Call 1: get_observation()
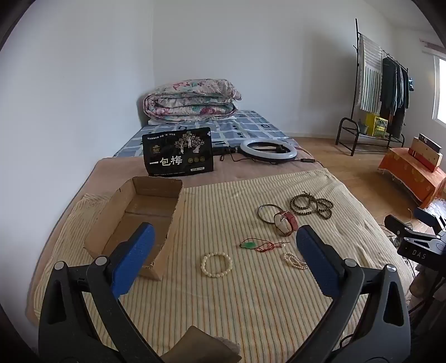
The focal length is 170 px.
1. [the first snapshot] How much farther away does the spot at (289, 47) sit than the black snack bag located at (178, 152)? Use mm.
815 millimetres, approximately.
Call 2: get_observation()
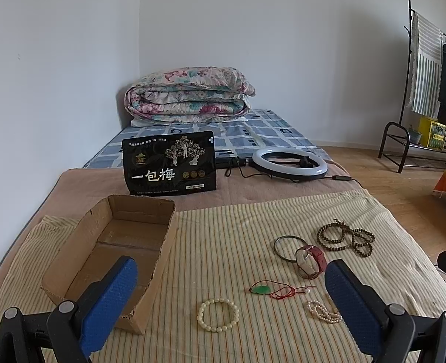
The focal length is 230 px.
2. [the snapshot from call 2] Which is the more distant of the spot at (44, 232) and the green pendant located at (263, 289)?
The spot at (44, 232).
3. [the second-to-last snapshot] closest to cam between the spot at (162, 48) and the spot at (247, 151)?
The spot at (247, 151) is closest.
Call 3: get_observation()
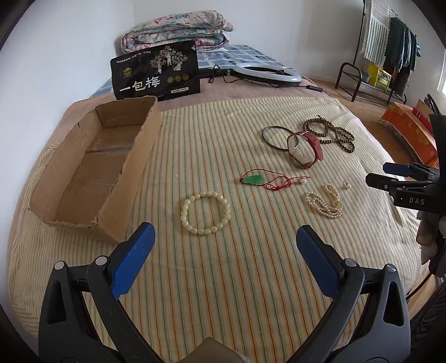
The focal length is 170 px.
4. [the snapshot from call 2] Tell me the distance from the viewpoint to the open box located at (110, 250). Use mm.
Looks like 383 millimetres.
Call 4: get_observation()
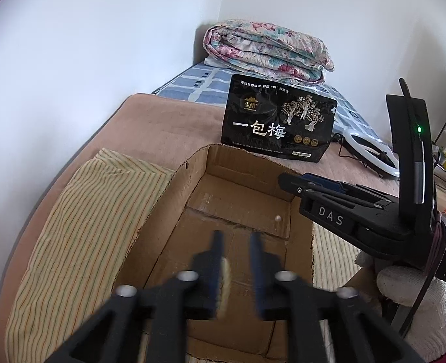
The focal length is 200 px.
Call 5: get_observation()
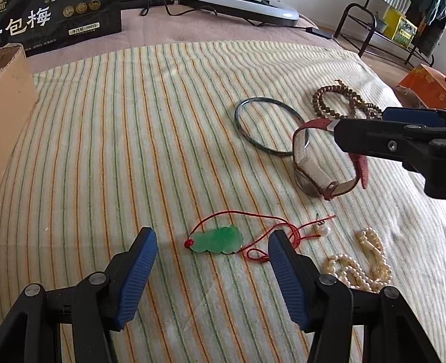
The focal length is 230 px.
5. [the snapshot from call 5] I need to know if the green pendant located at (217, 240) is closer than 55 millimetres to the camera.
No
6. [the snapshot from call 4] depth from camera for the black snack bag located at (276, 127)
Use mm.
The camera is 393 millimetres from the black snack bag located at (276, 127).
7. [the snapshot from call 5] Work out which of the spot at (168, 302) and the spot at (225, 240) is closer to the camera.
That's the spot at (168, 302).
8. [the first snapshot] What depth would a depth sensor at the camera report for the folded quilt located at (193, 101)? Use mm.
The depth is 1187 millimetres.
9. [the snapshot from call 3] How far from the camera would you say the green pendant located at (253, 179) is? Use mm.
Looks like 235 millimetres.
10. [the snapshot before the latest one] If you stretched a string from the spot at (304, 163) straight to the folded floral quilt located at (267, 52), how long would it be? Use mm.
That's roughly 827 millimetres.
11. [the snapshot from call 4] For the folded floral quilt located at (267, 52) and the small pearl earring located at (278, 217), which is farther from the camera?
My answer is the folded floral quilt.
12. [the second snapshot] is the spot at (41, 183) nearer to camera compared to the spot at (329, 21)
Yes
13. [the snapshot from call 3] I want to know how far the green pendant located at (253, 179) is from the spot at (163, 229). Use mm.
~135 millimetres
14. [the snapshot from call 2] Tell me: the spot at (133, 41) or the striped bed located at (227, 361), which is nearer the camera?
The striped bed located at (227, 361) is nearer the lens.
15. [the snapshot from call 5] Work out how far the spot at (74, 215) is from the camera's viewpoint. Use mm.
It's roughly 122 millimetres from the lens.
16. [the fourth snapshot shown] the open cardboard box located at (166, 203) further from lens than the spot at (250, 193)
No
